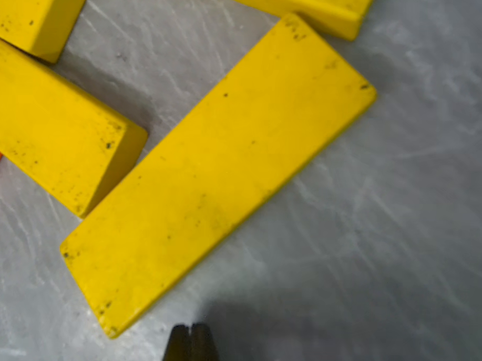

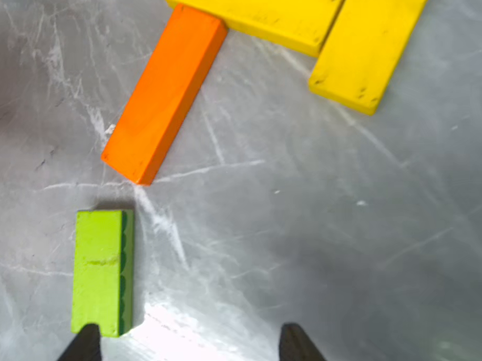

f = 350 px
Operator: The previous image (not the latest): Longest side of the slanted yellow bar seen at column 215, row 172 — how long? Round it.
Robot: 4 inches
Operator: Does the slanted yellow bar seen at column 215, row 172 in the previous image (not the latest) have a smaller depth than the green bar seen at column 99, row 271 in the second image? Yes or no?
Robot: yes
